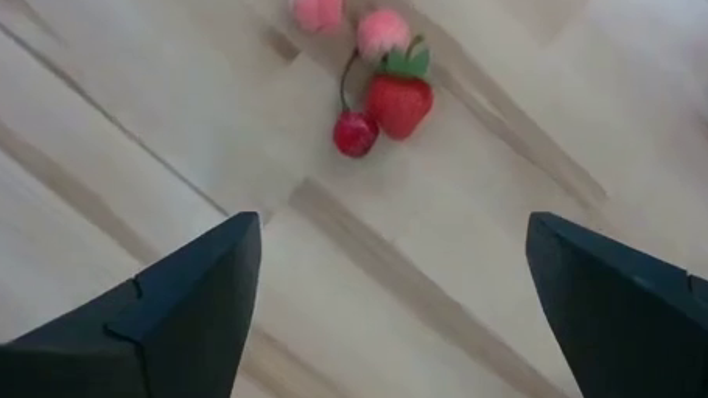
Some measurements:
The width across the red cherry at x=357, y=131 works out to 2.1cm.
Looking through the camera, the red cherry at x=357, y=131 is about 24.3cm away.
